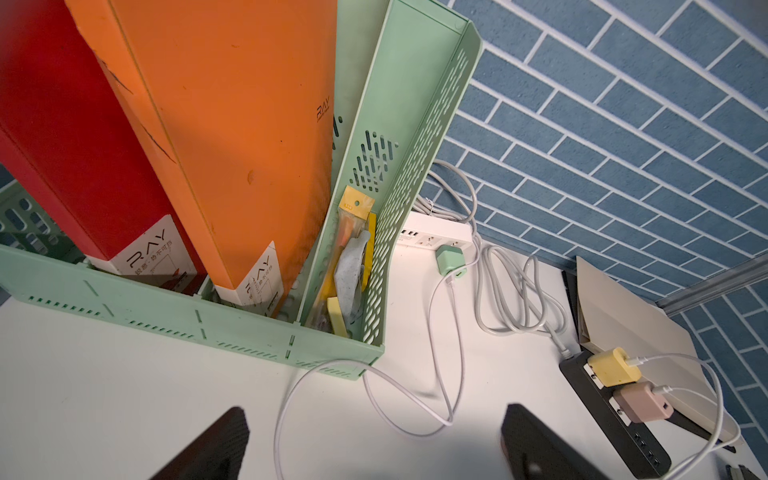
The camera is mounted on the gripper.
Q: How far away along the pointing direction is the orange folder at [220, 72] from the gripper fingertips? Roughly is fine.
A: About 12 cm, forward only.
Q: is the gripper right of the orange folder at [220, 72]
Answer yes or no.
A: Yes
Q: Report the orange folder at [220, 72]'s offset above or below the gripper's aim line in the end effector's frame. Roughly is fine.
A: Move the gripper 11 cm up.
